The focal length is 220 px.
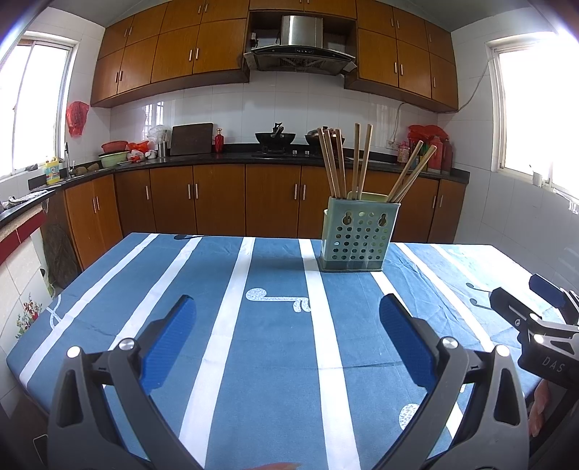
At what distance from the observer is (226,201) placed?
1523mm

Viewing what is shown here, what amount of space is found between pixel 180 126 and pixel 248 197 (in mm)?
1086

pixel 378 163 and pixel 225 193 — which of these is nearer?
pixel 225 193

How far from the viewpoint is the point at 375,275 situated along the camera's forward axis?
0.408m

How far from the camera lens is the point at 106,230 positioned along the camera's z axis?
4.370ft

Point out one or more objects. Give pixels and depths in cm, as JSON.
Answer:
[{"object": "pale green perforated utensil holder", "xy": [356, 237], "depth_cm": 39.1}, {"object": "dark kitchen counter", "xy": [217, 157], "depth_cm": 146.8}]

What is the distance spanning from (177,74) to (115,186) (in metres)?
1.059

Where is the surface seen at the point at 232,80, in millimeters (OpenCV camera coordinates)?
(-499, -1383, 1583)

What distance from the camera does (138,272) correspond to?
0.356 metres

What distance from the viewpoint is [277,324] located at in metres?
0.283

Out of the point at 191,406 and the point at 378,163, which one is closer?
the point at 191,406

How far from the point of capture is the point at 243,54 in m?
1.264

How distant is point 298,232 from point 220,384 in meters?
1.479

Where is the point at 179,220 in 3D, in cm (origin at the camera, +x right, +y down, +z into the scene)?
(-83.4, -12.0, 155.4)

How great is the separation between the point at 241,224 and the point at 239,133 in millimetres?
904

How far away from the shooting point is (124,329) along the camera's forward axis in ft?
0.739

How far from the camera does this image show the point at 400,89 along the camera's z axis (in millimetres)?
1419

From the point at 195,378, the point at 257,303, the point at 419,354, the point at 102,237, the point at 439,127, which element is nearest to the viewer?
the point at 419,354
